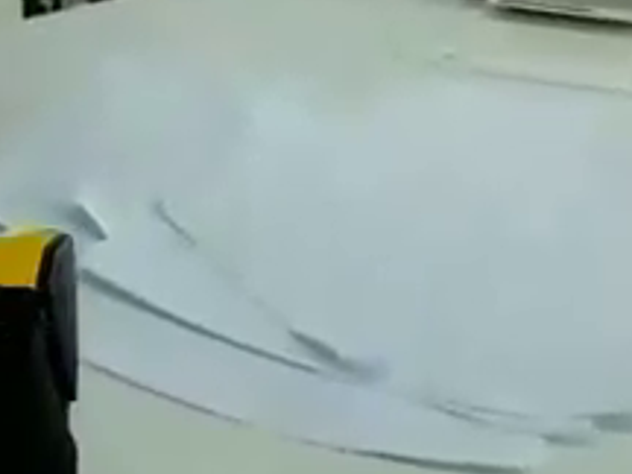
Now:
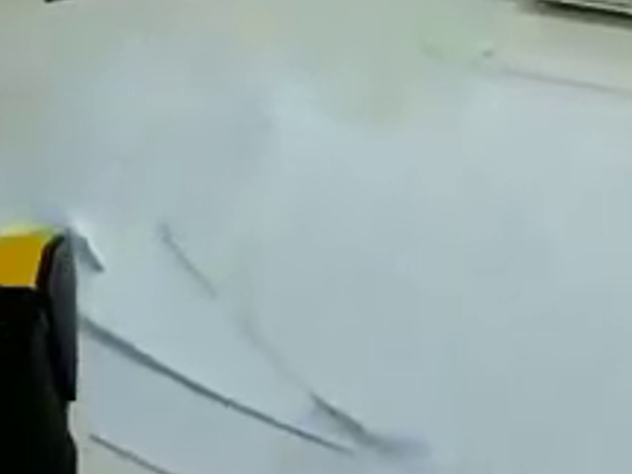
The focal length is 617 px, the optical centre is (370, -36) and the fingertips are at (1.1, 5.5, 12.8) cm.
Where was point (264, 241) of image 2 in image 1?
[248, 213]
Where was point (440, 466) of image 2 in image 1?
[406, 387]
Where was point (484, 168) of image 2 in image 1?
[446, 152]
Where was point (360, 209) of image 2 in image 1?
[334, 187]
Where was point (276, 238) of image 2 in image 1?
[258, 210]
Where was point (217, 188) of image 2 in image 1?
[203, 172]
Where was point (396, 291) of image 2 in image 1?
[366, 249]
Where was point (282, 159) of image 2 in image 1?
[263, 150]
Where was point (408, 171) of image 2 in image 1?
[376, 155]
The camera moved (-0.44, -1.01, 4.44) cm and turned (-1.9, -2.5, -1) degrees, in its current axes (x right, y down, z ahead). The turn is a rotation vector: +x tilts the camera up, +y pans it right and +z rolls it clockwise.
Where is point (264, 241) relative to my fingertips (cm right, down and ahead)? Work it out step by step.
Match in image 1: (248, 213)
Lens distortion: large, but it has little effect on this depth
Without the rotation = (248, 213) rotated by (1.9, 2.5, 1) degrees = (273, 186)
Parallax in y = 186 − 241 = -55 px
Pixels from centre = 186 − (-36) = 222 px
Depth = (focal length × move down − pixels from centre × move ahead) ÷ parallax = (617 × (-1.01) − 222 × 4.44) ÷ (-55) = (-623.17 − 985.68) ÷ (-55) = -1608.85 ÷ (-55) = 29.3 cm
Right of the camera ≈ -5.5 cm
Down from the camera ≈ 14.3 cm
Offset = (right, down, depth) − fingertips = (-5.5, 14.3, 29.3) − (1.1, 5.5, 12.8) = (-6.6, 8.8, 16.5) cm
If I closed now, would that point be between the fingertips? no
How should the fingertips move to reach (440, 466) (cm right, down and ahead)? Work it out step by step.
Match in image 1: (406, 387)
Lens distortion: too large to triangulate
Depth ≈ 15.6 cm
Right of the camera ≈ 2.3 cm
Down from the camera ≈ 17.0 cm
Offset = (right, down, depth) − fingertips = (2.3, 17.0, 15.6) − (1.1, 5.5, 12.8) = (1.2, 11.5, 2.8) cm
If I closed now, would that point be between the fingertips? no
